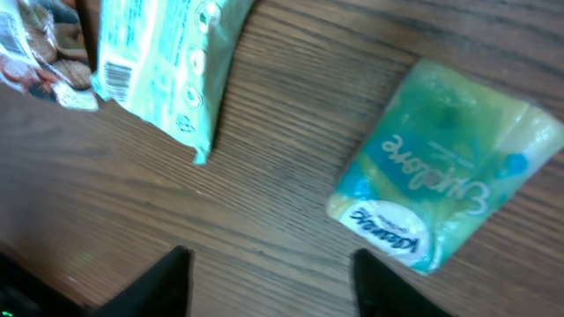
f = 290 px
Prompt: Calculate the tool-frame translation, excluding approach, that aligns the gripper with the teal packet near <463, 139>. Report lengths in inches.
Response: 2.4 inches to the right, 1.5 inches up

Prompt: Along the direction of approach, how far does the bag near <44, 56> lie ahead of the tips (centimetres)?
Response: 9.7 centimetres

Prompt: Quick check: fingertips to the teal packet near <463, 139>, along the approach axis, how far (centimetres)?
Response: 1.6 centimetres

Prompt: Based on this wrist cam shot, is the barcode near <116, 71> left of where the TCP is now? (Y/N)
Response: Y

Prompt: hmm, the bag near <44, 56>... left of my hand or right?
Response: left

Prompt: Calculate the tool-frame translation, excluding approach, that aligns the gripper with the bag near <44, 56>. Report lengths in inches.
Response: 5.3 inches to the left, 2.2 inches up

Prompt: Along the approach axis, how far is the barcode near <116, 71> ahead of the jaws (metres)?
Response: 0.079 metres

